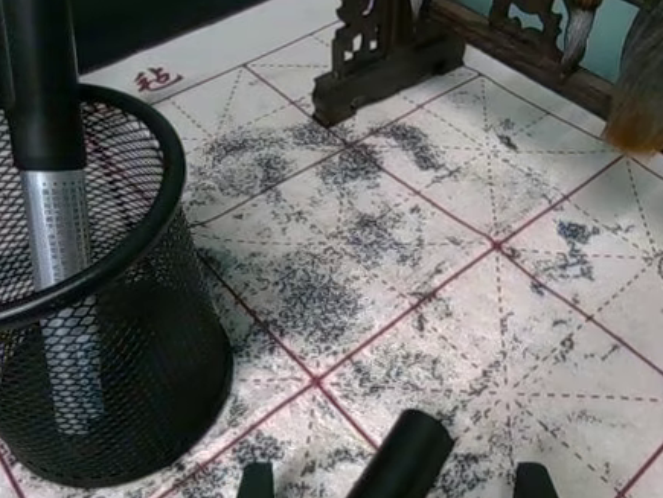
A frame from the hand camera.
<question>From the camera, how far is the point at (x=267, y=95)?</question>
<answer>13.5 in.</answer>
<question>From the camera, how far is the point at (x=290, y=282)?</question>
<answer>10.0 in.</answer>
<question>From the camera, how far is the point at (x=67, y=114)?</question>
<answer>6.8 in.</answer>
